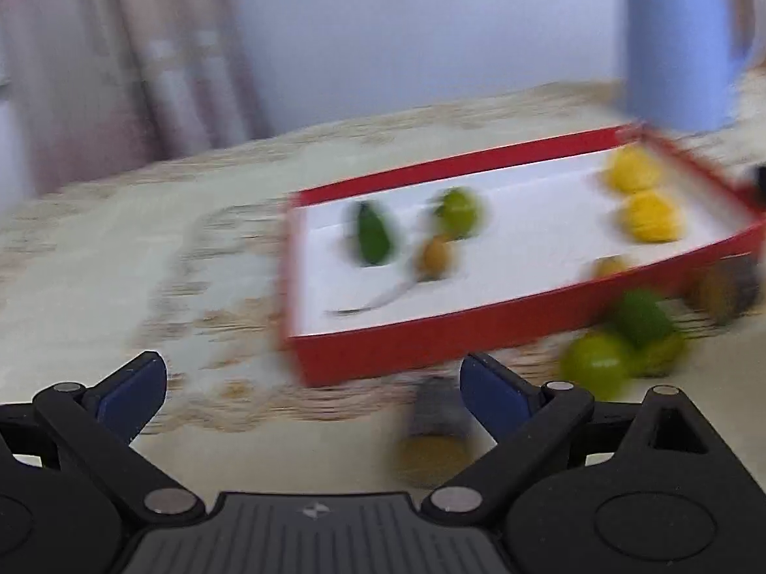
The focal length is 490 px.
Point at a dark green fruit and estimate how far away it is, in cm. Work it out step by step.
Pixel: (374, 237)
Edges: (368, 201), (380, 264)
Size in the image = √((380 - 368)² + (264 - 201)²) = 64 px
Physical size ≈ 4.3 cm
Distance from the camera = focal length · physical size / size in the image = 490 · 4.3 / 64 = 32.9 cm
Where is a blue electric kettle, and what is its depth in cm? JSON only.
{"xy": [686, 57], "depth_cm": 39.4}
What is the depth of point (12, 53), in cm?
77.3
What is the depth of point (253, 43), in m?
1.322
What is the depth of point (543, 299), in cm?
21.9
